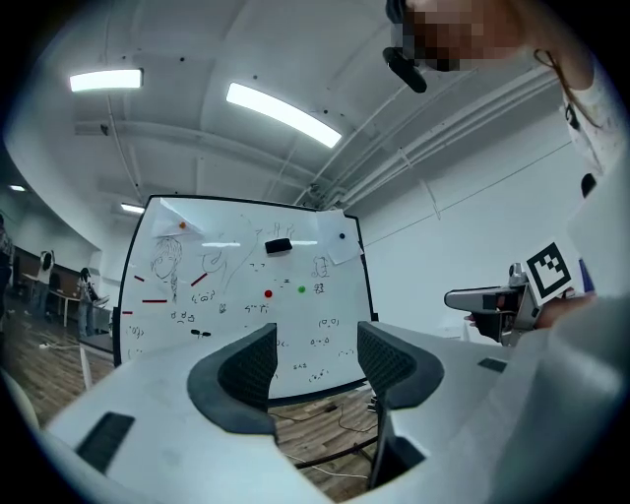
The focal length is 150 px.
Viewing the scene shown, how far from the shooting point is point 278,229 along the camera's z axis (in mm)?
691

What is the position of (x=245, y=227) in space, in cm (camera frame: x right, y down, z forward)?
(-32.9, -10.8, 64.0)

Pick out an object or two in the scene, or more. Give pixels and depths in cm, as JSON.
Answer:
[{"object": "red magnet", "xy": [267, 293], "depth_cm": 57.4}]

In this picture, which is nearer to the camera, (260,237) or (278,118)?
(260,237)

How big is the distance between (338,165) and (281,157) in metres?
0.982

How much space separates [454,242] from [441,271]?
0.387 m

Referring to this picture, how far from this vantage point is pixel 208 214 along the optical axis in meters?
0.597

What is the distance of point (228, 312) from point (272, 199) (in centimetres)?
276.5

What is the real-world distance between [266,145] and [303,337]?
2.498m

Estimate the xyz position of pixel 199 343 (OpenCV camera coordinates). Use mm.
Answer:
(-440, 343, 416)

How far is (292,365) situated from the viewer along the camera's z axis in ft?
1.643

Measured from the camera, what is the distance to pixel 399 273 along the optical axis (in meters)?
2.035

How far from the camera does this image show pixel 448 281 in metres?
1.452

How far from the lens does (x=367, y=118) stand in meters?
1.275

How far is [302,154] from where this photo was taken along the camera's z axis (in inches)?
82.44

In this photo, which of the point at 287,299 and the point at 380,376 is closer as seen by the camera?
the point at 380,376

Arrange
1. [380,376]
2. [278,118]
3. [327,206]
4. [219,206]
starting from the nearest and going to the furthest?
[380,376] → [219,206] → [278,118] → [327,206]

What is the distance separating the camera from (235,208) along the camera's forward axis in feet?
2.150
